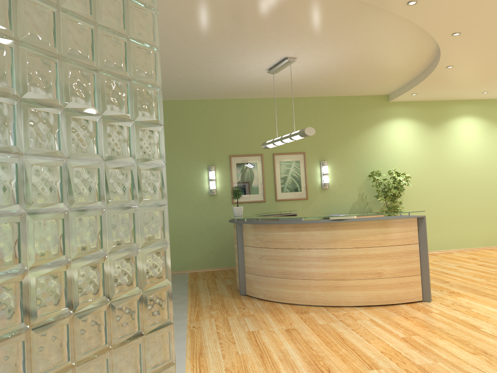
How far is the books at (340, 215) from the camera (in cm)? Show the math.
Edges: (330, 215), (348, 215)
True size: about 22.6 cm
Size in pixels = 348 - 330 = 18 px
Focal length: about 430 px
Depth = focal length * true size / size in pixels = 430 * 22.6 / 18 = 539.9 cm
